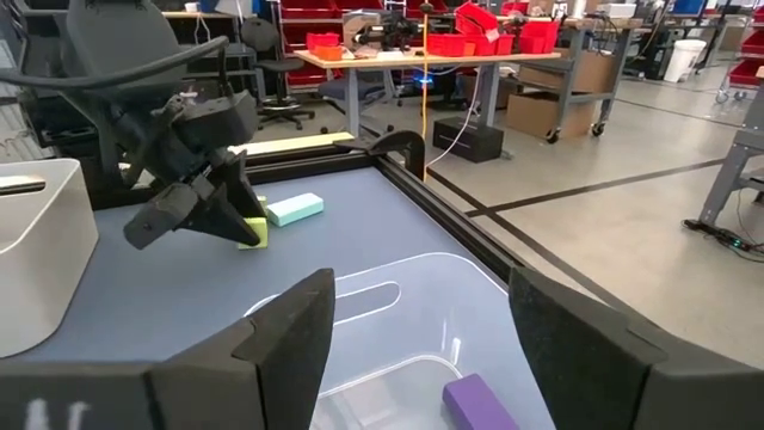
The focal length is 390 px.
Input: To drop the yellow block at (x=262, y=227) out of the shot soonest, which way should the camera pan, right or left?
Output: Right.
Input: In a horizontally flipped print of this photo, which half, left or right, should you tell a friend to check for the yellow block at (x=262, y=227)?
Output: Right.
